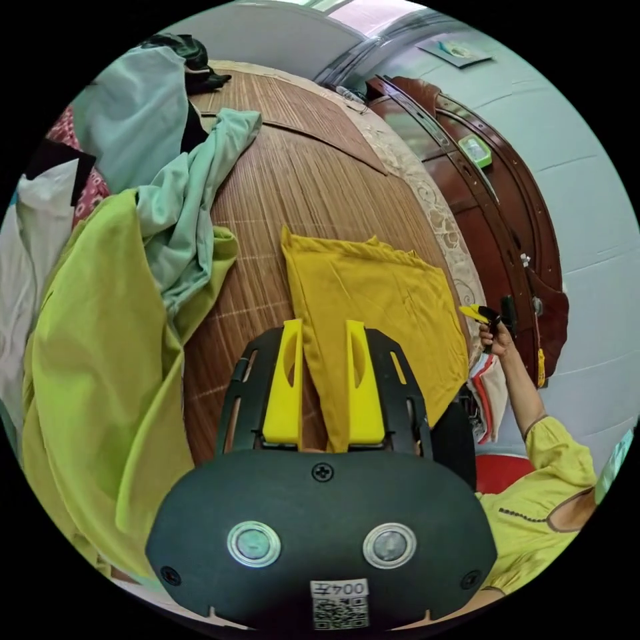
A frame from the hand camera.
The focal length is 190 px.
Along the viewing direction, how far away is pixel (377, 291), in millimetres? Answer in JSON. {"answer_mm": 359}
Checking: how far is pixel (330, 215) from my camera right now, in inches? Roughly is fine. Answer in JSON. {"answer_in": 14}
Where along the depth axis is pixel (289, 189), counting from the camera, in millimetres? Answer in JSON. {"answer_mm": 301}
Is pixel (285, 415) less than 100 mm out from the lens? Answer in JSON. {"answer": true}
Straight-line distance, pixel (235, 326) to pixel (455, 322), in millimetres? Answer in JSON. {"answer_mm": 705}
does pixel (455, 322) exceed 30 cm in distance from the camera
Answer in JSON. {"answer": true}
